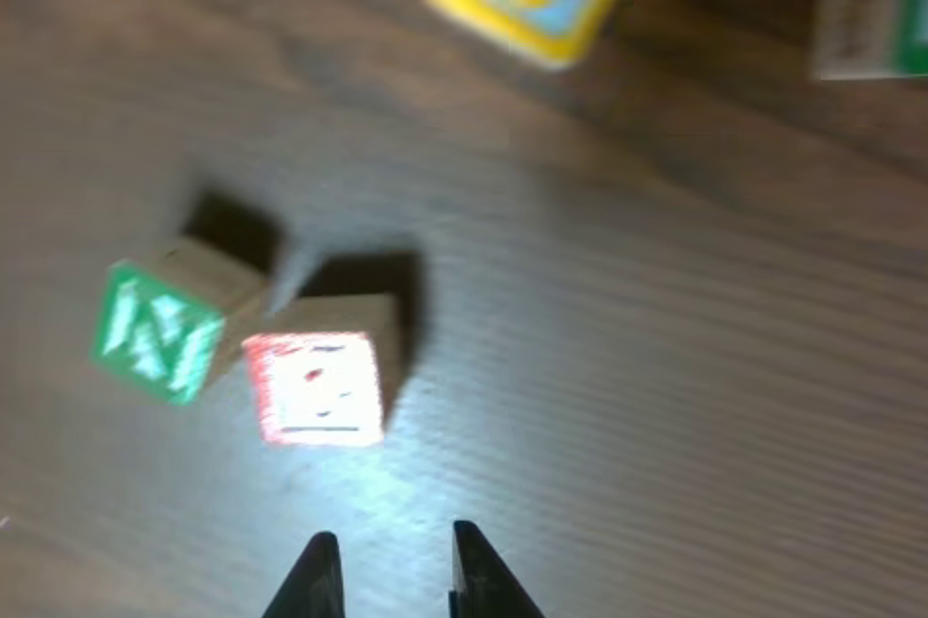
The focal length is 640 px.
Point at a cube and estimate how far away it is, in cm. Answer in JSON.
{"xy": [182, 303], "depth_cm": 15.1}
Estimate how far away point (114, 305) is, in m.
0.155
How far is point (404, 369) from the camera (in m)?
0.177
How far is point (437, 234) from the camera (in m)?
0.162
